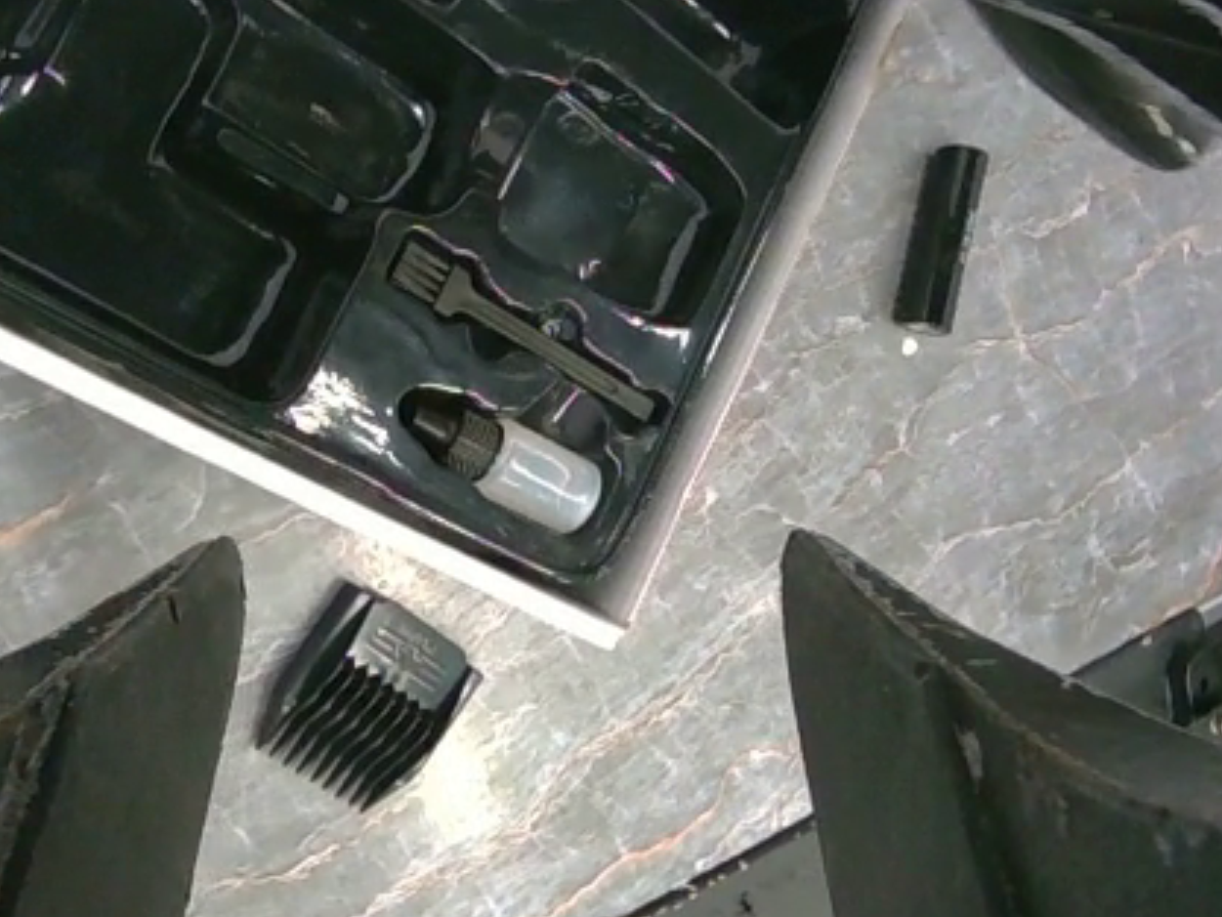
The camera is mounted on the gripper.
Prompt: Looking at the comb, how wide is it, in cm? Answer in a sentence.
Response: The comb is approximately 4.8cm in width.

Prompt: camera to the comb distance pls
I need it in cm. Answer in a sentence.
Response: The depth of the comb is 31.6cm.

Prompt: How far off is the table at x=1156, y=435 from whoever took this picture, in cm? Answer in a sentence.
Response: From where the picture was taken, the table is about 47.3cm away.

